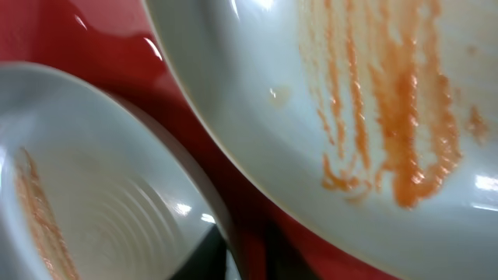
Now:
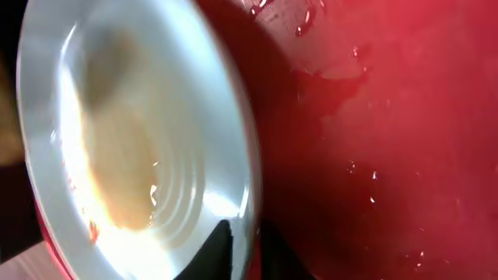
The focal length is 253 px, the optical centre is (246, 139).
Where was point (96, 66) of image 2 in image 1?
out of view
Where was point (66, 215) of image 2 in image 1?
out of view
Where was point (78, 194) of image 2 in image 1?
out of view
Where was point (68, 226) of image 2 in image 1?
out of view
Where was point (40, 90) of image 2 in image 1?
out of view
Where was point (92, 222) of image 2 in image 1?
out of view
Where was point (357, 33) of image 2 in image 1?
out of view
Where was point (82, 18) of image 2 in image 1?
out of view
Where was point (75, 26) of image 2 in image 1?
out of view
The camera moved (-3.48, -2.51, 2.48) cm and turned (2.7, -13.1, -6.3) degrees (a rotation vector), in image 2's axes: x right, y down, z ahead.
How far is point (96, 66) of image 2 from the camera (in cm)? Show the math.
Match in image 1: out of view, so can't triangulate
Depth by eye ≈ 14.3 cm
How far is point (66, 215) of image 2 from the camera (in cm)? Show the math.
Match in image 1: out of view, so can't triangulate
Depth by eye ≈ 17.7 cm
